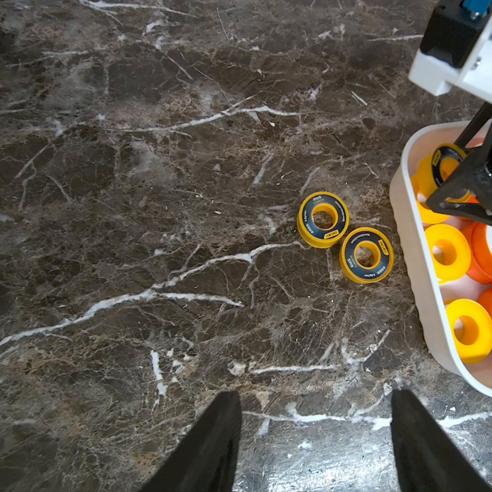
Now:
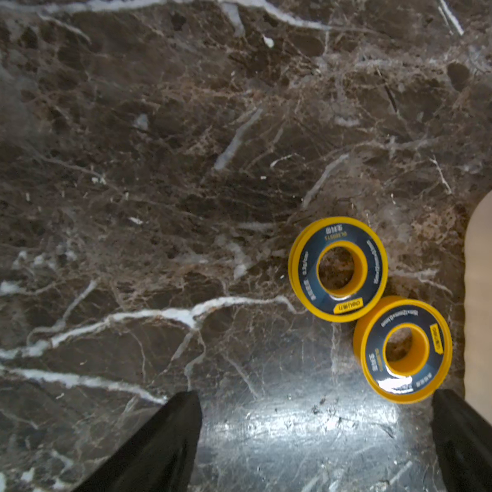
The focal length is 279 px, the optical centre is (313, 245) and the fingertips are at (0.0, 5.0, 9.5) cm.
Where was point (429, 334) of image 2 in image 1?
[378, 245]
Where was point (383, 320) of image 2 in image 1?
[351, 240]
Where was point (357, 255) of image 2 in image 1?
[331, 210]
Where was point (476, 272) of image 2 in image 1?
[396, 212]
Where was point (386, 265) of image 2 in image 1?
[348, 212]
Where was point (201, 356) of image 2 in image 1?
[257, 277]
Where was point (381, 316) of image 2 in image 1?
[350, 238]
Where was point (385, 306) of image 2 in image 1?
[351, 232]
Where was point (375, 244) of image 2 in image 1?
[339, 202]
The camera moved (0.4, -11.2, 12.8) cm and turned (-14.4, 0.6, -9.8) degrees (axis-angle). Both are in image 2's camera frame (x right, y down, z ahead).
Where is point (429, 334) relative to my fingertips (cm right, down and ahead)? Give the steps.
In image 1: (378, 245)
Lens distortion: small
Without the rotation = (378, 245) rotated by (14.4, -0.6, 9.8) degrees = (382, 185)
Shift in y = 185 - 334 = -149 px
Pixels from centre = 185 - 245 = -60 px
Depth = (focal length * move down - pixels from centre * move ahead) / shift = (279 * (-11.2) - (-60) * 12.8) / (-149) = (-3124.8 - (-768)) / (-149) = -2356.8 / (-149) = 15.8 cm
Right of the camera ≈ 6.6 cm
Down from the camera ≈ 4.7 cm
Offset = (right, down, depth) - fingertips = (6.6, 4.7, 15.8) - (0.0, 5.0, 9.5) = (6.6, -0.3, 6.3) cm
Would the fingertips close on that exact spot? no
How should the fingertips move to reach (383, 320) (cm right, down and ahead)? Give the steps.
In image 1: (351, 240)
Lens distortion: small
Without the rotation = (351, 240) rotated by (14.4, -0.6, 9.8) degrees = (356, 175)
Shift in y = 175 - 320 = -145 px
Pixels from centre = 175 - 245 = -70 px
Depth = (focal length * move down - pixels from centre * move ahead) / shift = (279 * (-11.2) - (-70) * 12.8) / (-145) = (-3124.8 - (-896)) / (-145) = -2228.8 / (-145) = 15.4 cm
Right of the camera ≈ 3.8 cm
Down from the camera ≈ 3.9 cm
Offset = (right, down, depth) - fingertips = (3.8, 3.9, 15.4) - (0.0, 5.0, 9.5) = (3.8, -1.1, 5.9) cm
Would the fingertips close on that exact spot? no
